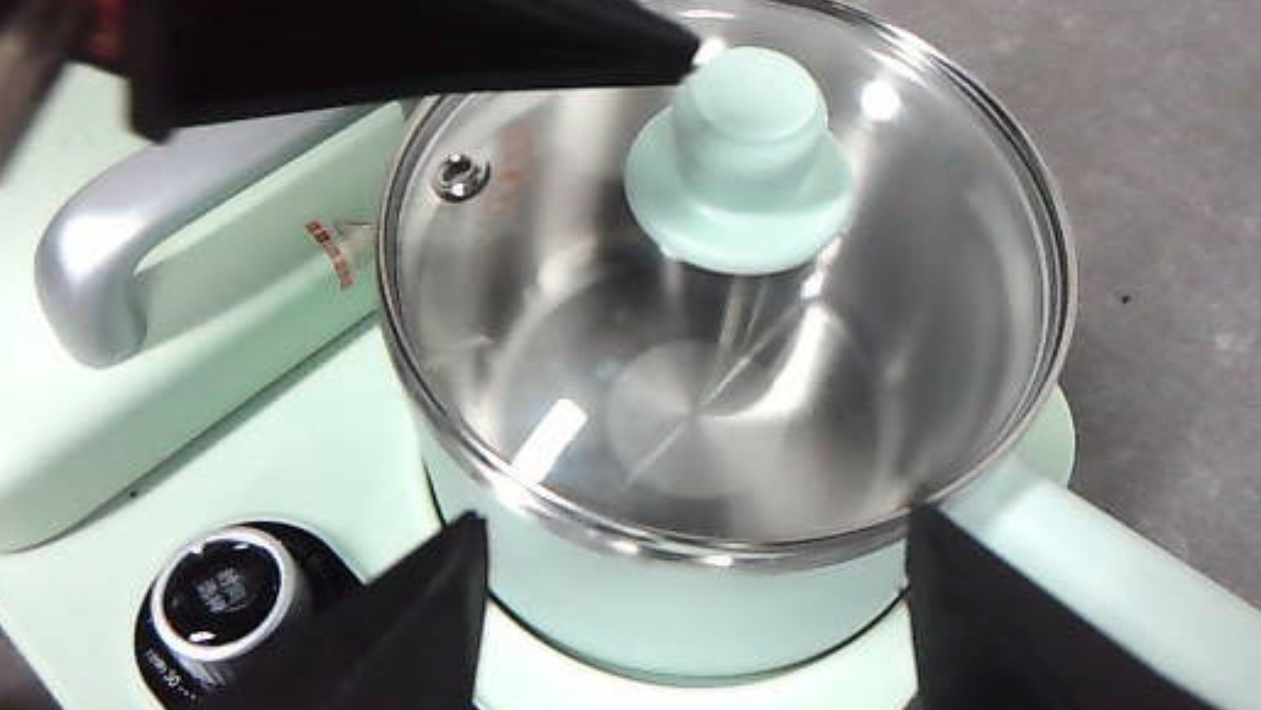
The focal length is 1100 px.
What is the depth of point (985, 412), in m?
0.238
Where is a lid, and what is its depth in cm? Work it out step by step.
Pixel: (728, 272)
Endpoints: (444, 438), (1019, 127)
Apparent size = sqrt((1019 - 444)^2 + (438 - 127)^2) = 654 px
True size ≈ 15.4 cm
Depth = focal length * true size / apparent size = 1100 * 15.4 / 654 = 25.9 cm
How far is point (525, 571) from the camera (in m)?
0.250
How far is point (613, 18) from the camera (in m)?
0.157
